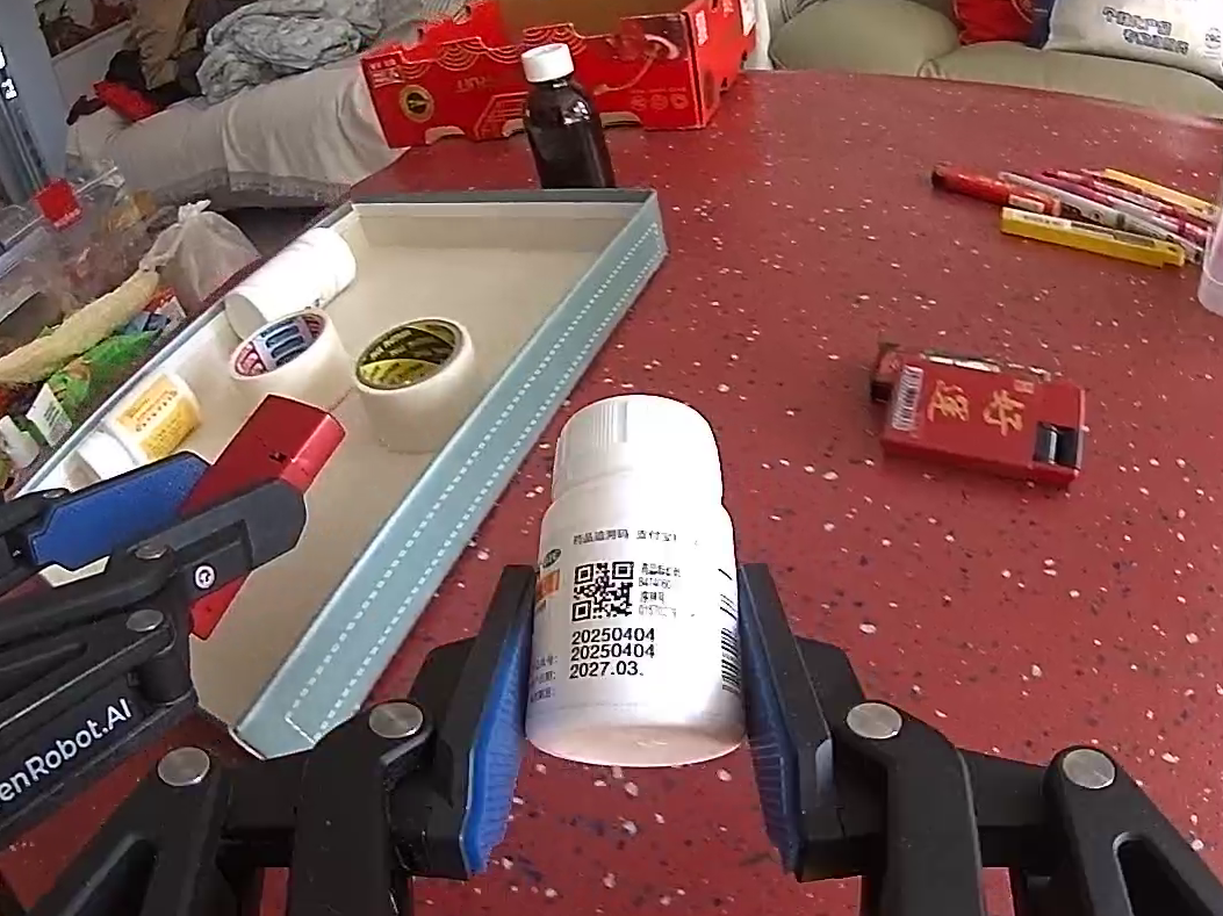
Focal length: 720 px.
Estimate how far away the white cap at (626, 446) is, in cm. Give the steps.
Actual size ≈ 2.7 cm
Edges: (557, 445), (716, 449)
Size in the image = √((716 - 557)² + (449 - 445)²) = 159 px
Depth = focal length · actual size / size in the image = 720 · 2.7 / 159 = 12.2 cm
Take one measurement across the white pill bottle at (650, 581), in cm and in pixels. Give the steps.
Actual size ≈ 2.9 cm
Edges: (539, 574), (735, 588)
Size in the image = √((735 - 539)² + (588 - 574)²) = 196 px
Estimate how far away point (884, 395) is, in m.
0.25
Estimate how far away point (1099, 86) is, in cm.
75.4
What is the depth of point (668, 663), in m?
0.09
